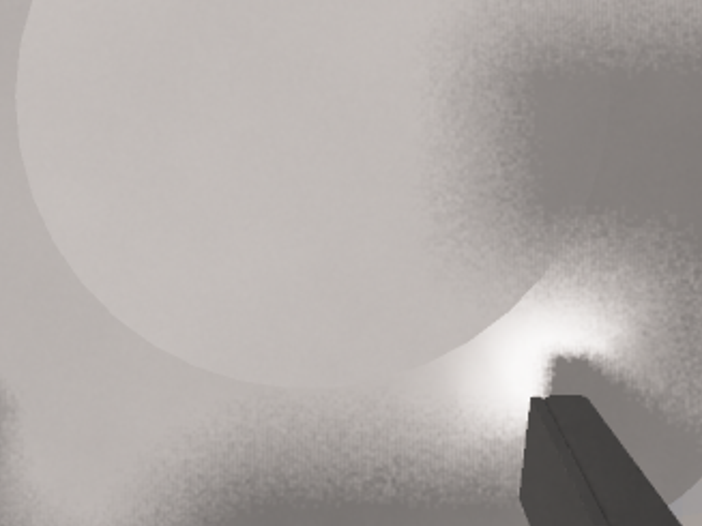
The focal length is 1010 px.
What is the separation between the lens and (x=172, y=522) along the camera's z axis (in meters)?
0.15

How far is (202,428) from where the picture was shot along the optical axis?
0.15m

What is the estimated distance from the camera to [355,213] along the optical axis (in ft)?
0.49

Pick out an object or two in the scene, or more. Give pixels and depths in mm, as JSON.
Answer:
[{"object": "plate", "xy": [310, 125], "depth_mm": 145}]

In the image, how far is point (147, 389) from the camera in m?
0.15

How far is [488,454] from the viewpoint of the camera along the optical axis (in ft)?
0.52

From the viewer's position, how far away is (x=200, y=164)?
0.14m

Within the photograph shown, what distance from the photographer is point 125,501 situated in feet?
0.49

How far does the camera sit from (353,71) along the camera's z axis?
0.470 feet
